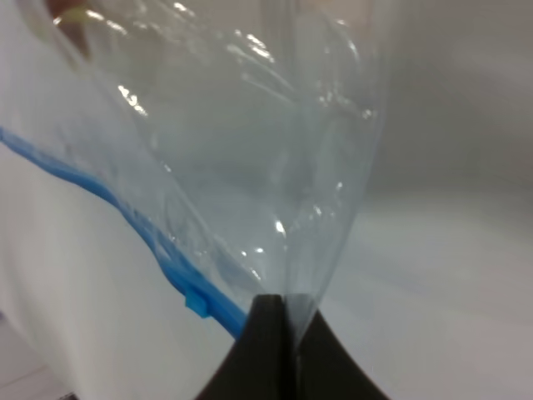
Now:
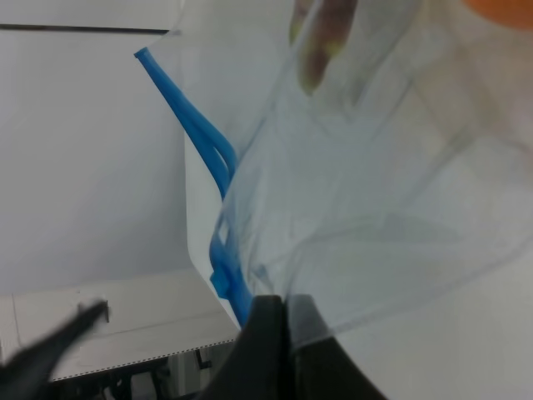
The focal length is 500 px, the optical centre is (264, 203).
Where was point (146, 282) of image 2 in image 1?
out of view
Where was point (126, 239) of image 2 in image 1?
out of view
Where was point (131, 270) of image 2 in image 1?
out of view
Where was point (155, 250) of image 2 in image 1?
out of view
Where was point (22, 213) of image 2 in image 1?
out of view
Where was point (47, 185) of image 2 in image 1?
out of view
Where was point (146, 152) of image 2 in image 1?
out of view
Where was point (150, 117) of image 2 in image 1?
out of view
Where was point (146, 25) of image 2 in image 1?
out of view
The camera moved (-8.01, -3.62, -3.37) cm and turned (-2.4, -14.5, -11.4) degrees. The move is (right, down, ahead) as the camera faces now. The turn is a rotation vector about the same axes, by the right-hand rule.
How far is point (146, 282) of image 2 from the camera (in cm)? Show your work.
Match in image 1: out of view, so can't triangulate
Depth by eye: about 103.2 cm
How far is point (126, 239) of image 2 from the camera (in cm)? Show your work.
Match in image 1: out of view, so can't triangulate
Depth by eye: about 87.6 cm
